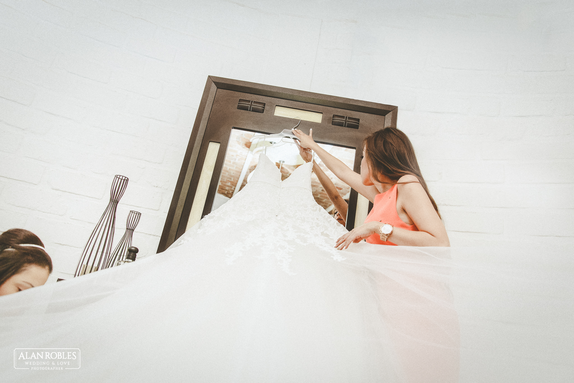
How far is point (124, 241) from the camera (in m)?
1.346
